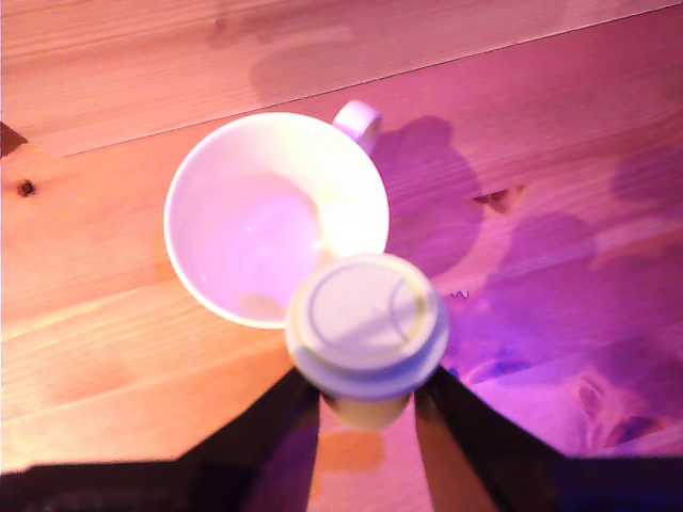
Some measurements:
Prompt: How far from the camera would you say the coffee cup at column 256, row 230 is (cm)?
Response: The camera is 24.4 cm from the coffee cup at column 256, row 230.

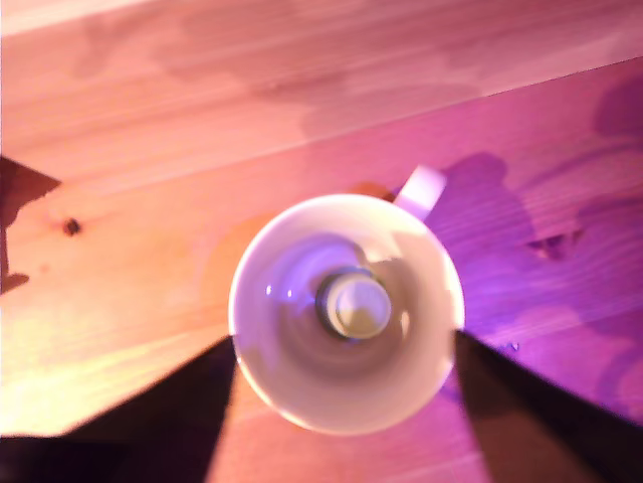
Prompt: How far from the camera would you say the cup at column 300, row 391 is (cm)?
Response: The camera is 17.0 cm from the cup at column 300, row 391.

